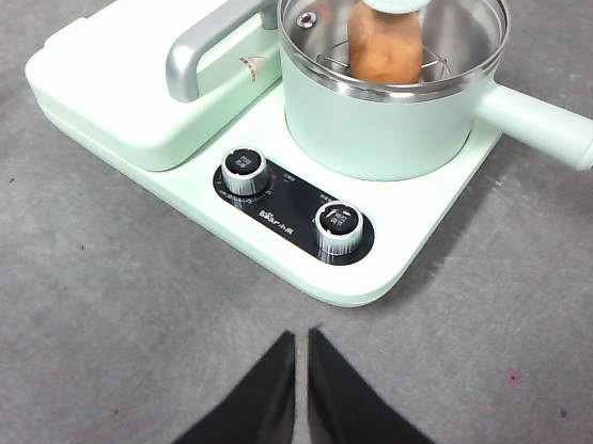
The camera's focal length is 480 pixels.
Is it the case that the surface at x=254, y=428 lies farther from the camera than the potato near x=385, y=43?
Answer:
nope
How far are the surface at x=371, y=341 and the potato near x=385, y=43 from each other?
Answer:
8.3 inches
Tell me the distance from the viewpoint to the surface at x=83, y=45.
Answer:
16.2 inches
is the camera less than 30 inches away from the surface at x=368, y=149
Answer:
yep
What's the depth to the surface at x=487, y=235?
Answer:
15.8 inches
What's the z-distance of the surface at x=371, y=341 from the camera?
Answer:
13.9 inches
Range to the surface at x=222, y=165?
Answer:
13.8 inches
